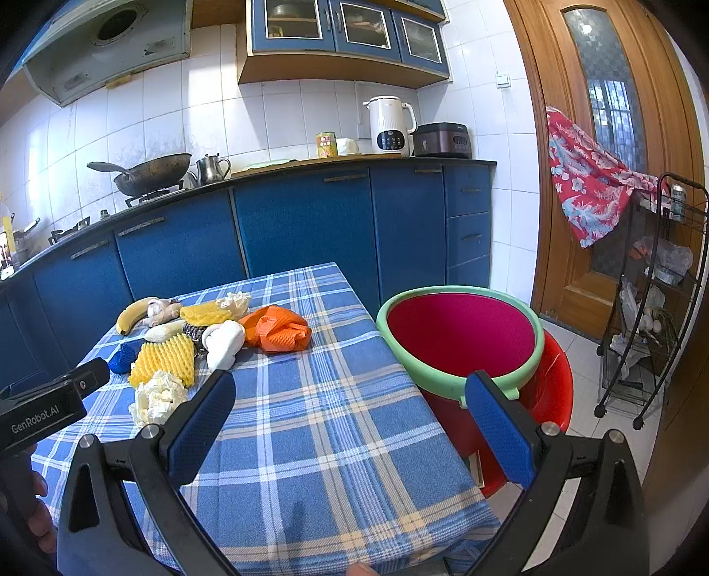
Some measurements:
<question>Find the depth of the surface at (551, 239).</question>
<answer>about 102.3 cm</answer>
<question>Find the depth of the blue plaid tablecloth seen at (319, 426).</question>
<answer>about 20.9 cm</answer>
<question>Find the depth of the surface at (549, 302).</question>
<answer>about 113.1 cm</answer>
